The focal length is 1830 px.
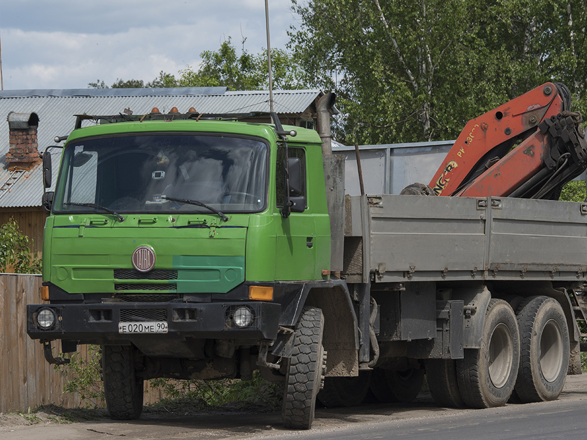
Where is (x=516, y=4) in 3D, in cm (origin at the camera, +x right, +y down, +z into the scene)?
(747, -723, 6113)

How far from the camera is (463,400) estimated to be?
20.4 metres

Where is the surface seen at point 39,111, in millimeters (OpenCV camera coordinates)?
(-7048, -3023, 50715)

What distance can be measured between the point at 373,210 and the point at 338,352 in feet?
4.56

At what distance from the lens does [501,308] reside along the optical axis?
20473 millimetres

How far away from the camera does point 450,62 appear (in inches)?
2436

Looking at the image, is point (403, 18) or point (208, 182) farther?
point (403, 18)

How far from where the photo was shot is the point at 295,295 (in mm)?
15532

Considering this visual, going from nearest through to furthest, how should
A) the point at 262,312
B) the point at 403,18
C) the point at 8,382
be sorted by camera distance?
the point at 262,312 → the point at 8,382 → the point at 403,18

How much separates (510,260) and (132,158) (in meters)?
6.33

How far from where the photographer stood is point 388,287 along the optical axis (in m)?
18.0

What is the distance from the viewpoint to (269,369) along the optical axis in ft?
52.5

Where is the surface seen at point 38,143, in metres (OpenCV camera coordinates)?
(-6.47, -1.94, 46.36)

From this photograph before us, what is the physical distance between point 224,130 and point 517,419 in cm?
406

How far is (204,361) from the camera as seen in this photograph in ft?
54.8

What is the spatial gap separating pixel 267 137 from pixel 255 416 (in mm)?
4580

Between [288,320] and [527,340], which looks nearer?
[288,320]

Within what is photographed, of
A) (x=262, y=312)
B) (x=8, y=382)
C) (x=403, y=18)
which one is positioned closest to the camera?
(x=262, y=312)

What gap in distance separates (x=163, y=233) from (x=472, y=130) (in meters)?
9.38

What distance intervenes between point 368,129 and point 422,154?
36473 mm

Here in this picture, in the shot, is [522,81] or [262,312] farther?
[522,81]

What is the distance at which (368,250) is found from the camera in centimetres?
1712

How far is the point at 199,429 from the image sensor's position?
1623 centimetres
